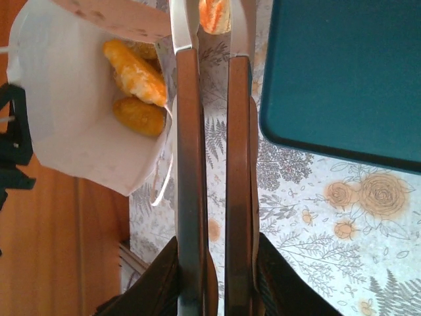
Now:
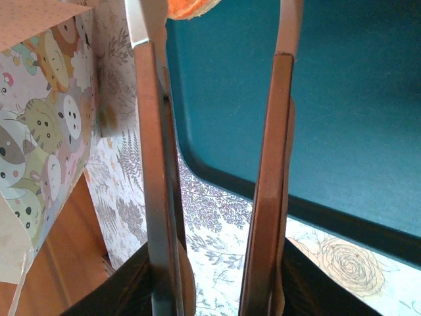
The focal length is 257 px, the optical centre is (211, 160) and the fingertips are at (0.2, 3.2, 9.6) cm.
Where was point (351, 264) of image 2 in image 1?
[383, 193]
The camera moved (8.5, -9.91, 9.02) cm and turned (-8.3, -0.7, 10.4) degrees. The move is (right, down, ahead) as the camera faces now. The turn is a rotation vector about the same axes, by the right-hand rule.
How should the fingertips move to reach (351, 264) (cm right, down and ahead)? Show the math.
In image 1: (383, 193)
Lens distortion: small
With the camera's turn undone = (383, 193) rotated by (8.3, 0.7, -10.4) degrees = (387, 124)
Shift in y = 124 - 264 = -140 px
Pixels from centre = 124 - 160 = -36 px
Depth = (focal length × move down - pixels from centre × move ahead) / shift = (257 × (-9.91) - (-36) × 9.02) / (-140) = (-2546.87 - (-324.72)) / (-140) = -2222.15 / (-140) = 15.9 cm
Right of the camera ≈ 8.8 cm
Down from the camera ≈ 6.5 cm
Offset = (right, down, depth) - fingertips = (8.8, 6.5, 15.9) - (0.2, 3.2, 9.6) = (8.6, 3.3, 6.3) cm
Would closing now pinch that exact spot? no
